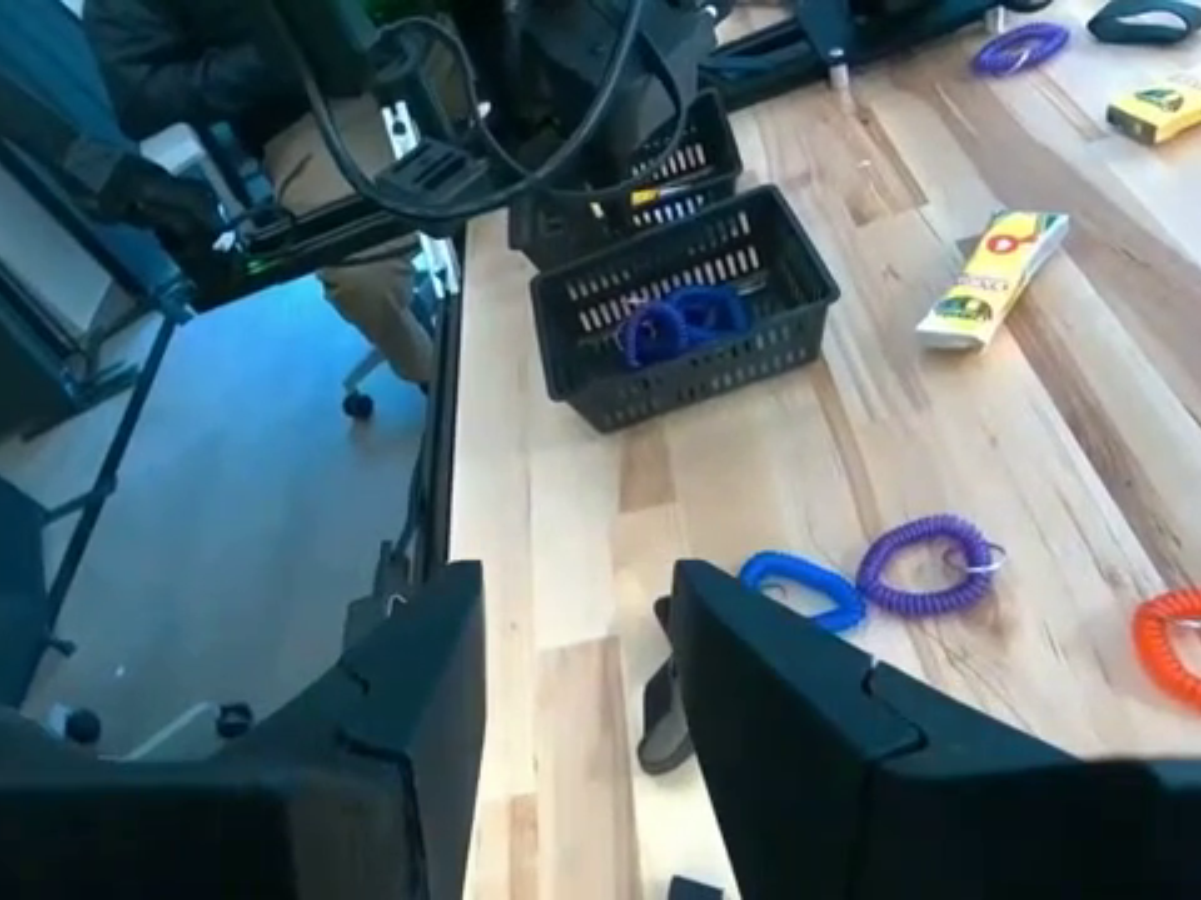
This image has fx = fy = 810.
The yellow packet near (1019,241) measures 32 millimeters across.
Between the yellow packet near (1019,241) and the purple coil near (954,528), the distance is 168 millimeters.
